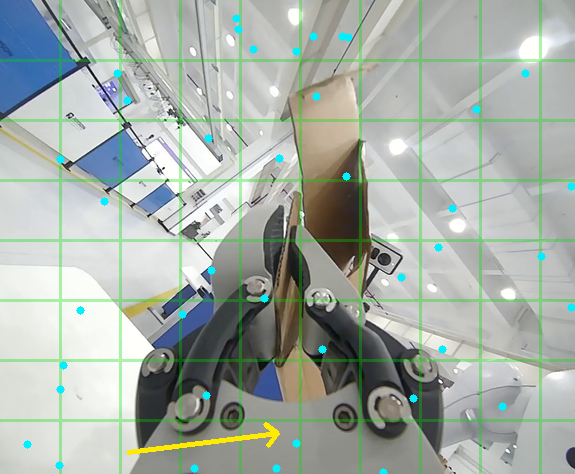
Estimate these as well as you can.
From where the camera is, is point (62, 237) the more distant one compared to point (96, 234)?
No

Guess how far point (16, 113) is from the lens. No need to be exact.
2.6 metres

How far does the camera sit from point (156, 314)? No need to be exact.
2.7 metres

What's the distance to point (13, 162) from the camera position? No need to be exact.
2.3 metres

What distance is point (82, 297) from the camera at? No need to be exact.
0.5 metres

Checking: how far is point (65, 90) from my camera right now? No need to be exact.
2.9 metres

